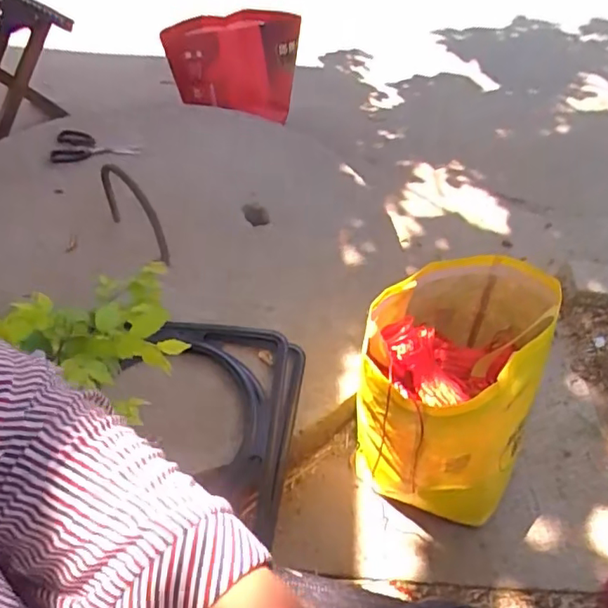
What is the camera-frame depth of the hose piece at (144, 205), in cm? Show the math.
Opposite edges: (107, 163), (167, 265)
Real size across the line of sight ≈ 21.5 cm
Apparent size = √((167 - 107)² + (265 - 163)²) = 118 px
Focal length ≈ 560 px
Depth = focal length × real size / apparent size = 560 × 21.5 / 118 = 102.0 cm
